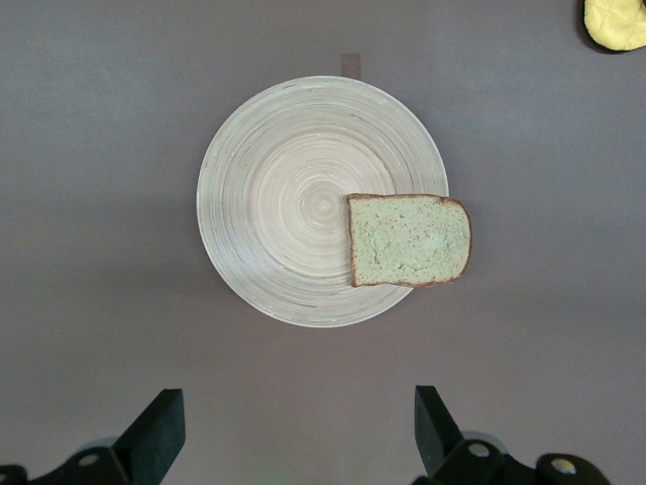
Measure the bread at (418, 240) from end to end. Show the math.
Actual span: about 13.8 cm
Opposite edges: (350, 240), (470, 240)
Span in the image = 470 - 350 = 120 px
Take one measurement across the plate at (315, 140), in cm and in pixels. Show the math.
Actual span: about 30.2 cm
Opposite edges: (271, 315), (362, 82)
Span in the image = sqrt((362 - 271)^2 + (315 - 82)^2) = 250 px
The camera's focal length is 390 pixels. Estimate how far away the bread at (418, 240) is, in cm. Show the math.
Depth = focal length * actual span / span in the image = 390 * 13.8 / 120 = 44.9 cm
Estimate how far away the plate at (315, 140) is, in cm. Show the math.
Depth = focal length * actual span / span in the image = 390 * 30.2 / 250 = 47.1 cm
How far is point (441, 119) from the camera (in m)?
0.477
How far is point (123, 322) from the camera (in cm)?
54.3
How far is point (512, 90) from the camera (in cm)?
46.5
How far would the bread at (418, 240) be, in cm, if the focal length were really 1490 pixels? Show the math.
Depth = focal length * actual span / span in the image = 1490 * 13.8 / 120 = 171.3 cm
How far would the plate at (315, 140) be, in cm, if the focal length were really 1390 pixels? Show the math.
Depth = focal length * actual span / span in the image = 1390 * 30.2 / 250 = 167.9 cm
